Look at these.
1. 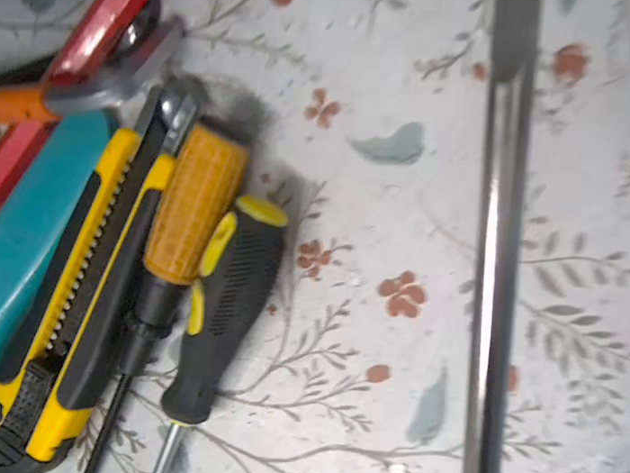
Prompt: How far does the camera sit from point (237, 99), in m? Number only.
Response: 0.248

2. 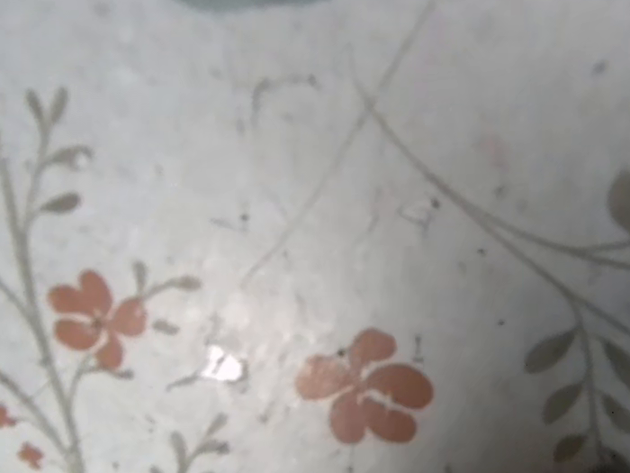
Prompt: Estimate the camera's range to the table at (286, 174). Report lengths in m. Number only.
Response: 0.075

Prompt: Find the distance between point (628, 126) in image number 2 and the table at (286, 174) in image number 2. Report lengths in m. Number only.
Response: 0.039

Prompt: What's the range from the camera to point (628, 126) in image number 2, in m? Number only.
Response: 0.062

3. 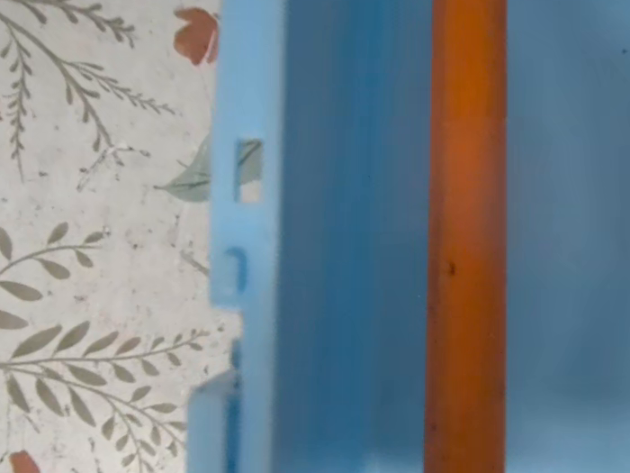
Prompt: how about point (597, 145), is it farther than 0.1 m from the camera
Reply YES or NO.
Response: YES

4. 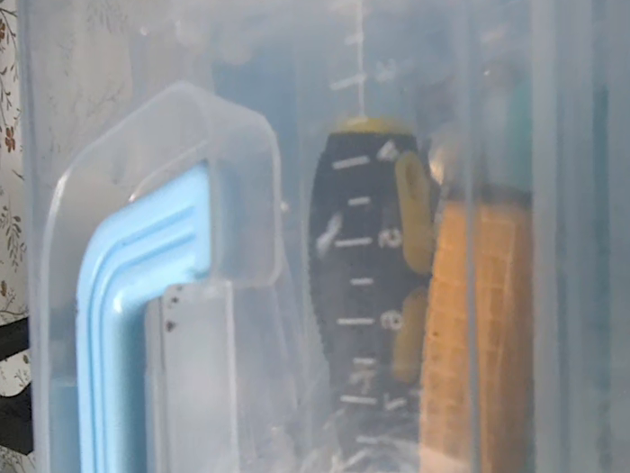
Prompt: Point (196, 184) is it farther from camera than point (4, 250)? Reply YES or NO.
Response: NO

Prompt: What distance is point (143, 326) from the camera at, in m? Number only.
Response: 0.123

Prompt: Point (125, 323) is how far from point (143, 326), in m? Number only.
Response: 0.003

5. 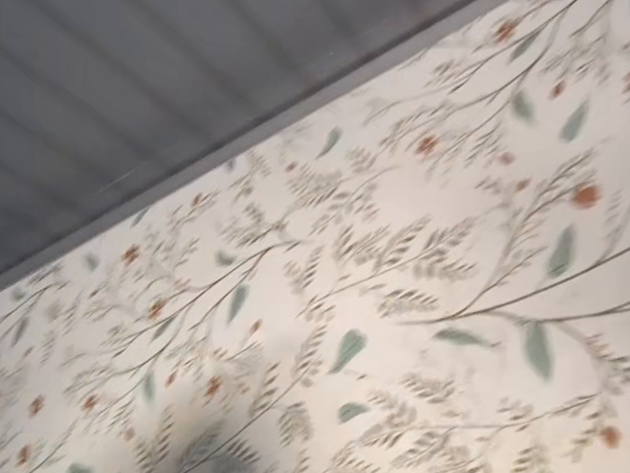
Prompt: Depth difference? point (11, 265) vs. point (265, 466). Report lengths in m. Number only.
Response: 0.380

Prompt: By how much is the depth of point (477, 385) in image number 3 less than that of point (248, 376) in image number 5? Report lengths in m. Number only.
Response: 0.364

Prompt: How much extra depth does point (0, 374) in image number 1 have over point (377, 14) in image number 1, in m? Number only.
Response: 0.046

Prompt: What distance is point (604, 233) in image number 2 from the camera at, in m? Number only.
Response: 0.065

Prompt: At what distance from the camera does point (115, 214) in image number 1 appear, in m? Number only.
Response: 0.260

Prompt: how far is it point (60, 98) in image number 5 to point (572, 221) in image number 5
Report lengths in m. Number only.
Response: 0.439

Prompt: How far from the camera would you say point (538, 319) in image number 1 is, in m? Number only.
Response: 0.200

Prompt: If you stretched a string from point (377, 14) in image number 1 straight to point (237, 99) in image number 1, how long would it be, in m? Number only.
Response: 0.060

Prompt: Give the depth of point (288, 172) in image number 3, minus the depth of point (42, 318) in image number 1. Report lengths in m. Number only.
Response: -0.185

